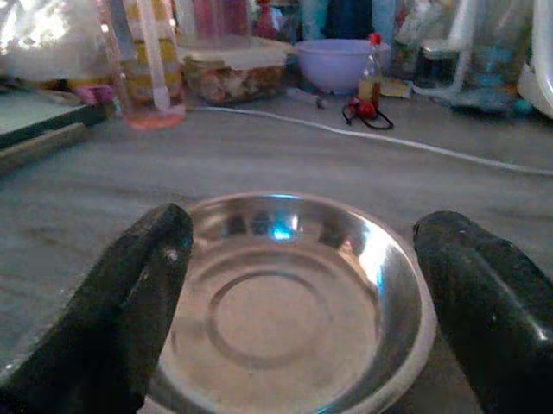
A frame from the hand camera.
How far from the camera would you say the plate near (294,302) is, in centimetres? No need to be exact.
17 centimetres
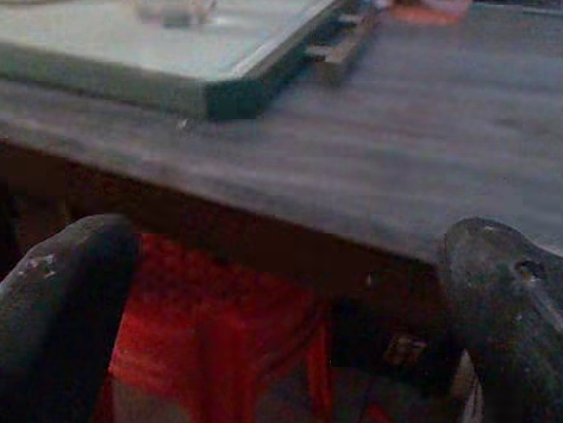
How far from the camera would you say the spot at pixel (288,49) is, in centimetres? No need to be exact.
30 centimetres
